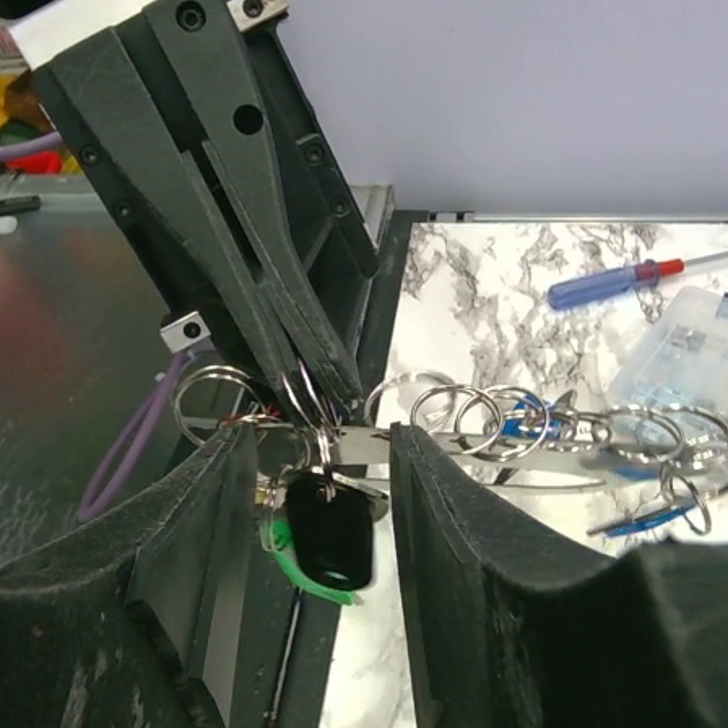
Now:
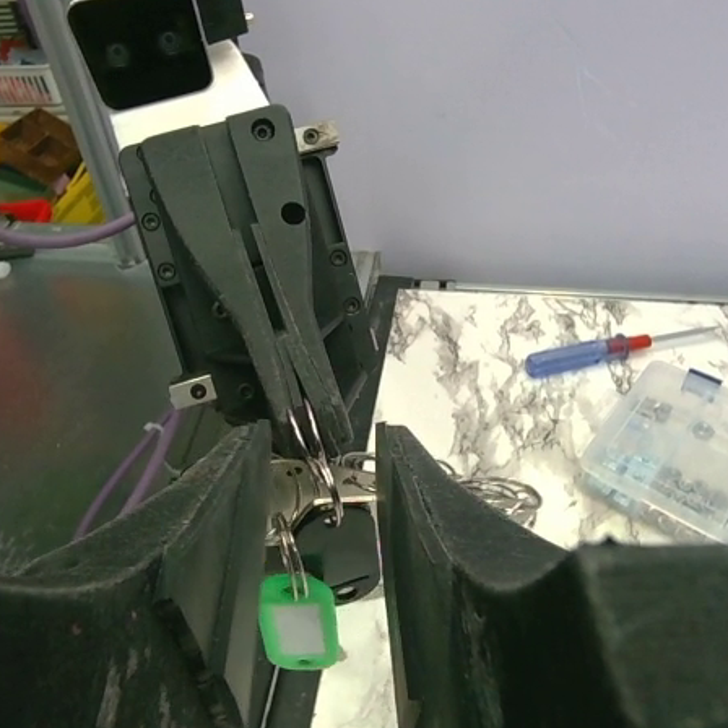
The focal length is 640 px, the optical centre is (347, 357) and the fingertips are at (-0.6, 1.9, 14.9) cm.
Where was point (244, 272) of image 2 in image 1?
[204, 207]
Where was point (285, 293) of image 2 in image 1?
[255, 226]
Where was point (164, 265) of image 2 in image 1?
[119, 202]
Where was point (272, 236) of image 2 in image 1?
[228, 154]
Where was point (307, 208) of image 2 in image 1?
[265, 109]
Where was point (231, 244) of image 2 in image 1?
[182, 173]
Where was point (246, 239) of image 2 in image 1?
[199, 162]
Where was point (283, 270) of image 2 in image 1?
[248, 197]
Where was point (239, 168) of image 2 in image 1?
[173, 72]
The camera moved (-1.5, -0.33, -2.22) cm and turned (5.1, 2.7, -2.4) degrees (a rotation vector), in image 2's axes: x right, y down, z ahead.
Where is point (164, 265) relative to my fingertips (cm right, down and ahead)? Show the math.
Same point in image 1: (119, 202)
Lens distortion: small
With the camera's turn undone = (119, 202) rotated by (-5.1, -2.7, 2.4) degrees = (94, 249)
Shift in x = 94 − 164 = -70 px
Pixels from centre = 94 − 347 = -253 px
Depth = (focal length × move right − pixels from centre × move ahead) ÷ shift = (640 × (-1.5) − (-253) × (-2.22)) ÷ (-70) = (-960 − 561.66) ÷ (-70) = -1521.66 ÷ (-70) = 21.7 cm
Right of the camera = (x − centre x) × depth ÷ focal length = (164 − 347) × 21.7 ÷ 640 = -6.2 cm
Down from the camera = (y − centre y) × depth ÷ focal length = (265 − 357) × 21.7 ÷ 640 = -3.1 cm
From the fingertips = (right, down, depth) − fingertips = (-6.2, -3.1, 21.7) − (-0.6, 1.9, 14.9) = (-5.6, -5.0, 6.8) cm
Would closing now pinch that exact spot? no
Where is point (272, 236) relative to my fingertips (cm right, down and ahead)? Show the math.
Same point in image 1: (228, 154)
Lens distortion: small
With the camera's turn undone = (228, 154) rotated by (-5.1, -2.7, 2.4) degrees = (207, 208)
Shift in x = 207 − 272 = -65 px
Pixels from centre = 207 − 347 = -140 px
Depth = (focal length × move right − pixels from centre × move ahead) ÷ shift = (640 × (-1.5) − (-140) × (-2.22)) ÷ (-65) = (-960 − 310.8) ÷ (-65) = -1270.8 ÷ (-65) = 19.6 cm
Right of the camera = (x − centre x) × depth ÷ focal length = (272 − 347) × 19.6 ÷ 640 = -2.3 cm
Down from the camera = (y − centre y) × depth ÷ focal length = (236 − 357) × 19.6 ÷ 640 = -3.7 cm
From the fingertips = (right, down, depth) − fingertips = (-2.3, -3.7, 19.6) − (-0.6, 1.9, 14.9) = (-1.7, -5.6, 4.7) cm
Would closing now pinch that exact spot? no
